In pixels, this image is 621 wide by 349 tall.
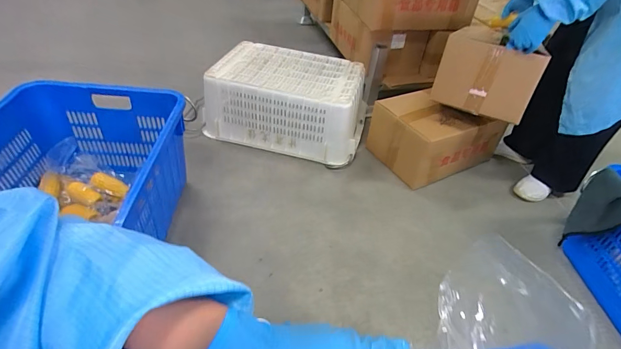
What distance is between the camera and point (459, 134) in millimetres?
1174

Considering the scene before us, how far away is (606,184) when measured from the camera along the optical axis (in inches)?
34.86

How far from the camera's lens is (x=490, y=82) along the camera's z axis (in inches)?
41.81

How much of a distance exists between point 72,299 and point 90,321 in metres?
0.032

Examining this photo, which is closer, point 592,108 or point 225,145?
point 592,108

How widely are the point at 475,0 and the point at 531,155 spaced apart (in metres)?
0.669

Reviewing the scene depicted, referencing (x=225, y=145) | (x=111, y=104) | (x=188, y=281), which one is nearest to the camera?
(x=188, y=281)

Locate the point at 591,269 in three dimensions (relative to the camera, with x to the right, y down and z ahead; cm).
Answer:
(80.2, 27.1, 95.5)

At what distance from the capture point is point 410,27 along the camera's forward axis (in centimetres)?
147.3

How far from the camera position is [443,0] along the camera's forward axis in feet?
4.590

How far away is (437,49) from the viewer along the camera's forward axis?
1567mm

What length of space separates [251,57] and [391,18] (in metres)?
0.582

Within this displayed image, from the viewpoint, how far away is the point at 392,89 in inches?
61.91

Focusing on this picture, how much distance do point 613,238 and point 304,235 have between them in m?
0.827

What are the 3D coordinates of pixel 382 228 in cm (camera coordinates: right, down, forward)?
(22.6, 16.9, 107.3)

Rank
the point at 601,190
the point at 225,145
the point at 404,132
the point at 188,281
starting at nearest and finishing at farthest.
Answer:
the point at 188,281
the point at 601,190
the point at 404,132
the point at 225,145

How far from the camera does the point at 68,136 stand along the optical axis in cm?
104.3

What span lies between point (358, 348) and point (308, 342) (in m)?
0.037

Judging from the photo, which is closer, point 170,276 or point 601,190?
point 170,276

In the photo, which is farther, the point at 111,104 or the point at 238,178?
the point at 238,178

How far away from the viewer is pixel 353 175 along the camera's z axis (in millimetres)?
1322

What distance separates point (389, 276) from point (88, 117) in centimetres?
98.5

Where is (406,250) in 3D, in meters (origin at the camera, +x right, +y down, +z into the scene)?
(0.285, 0.226, 1.017)
